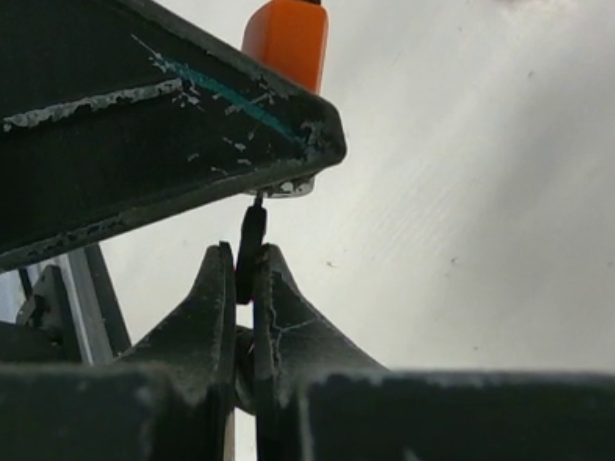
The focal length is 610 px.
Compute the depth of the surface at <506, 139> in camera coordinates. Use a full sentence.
The camera is separated from the surface at <506, 139> by 24.7 cm.
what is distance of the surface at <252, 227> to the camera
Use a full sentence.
The estimated depth of the surface at <252, 227> from the camera is 14.1 cm.
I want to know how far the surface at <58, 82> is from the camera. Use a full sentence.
Measured from the camera, the surface at <58, 82> is 10.4 cm away.
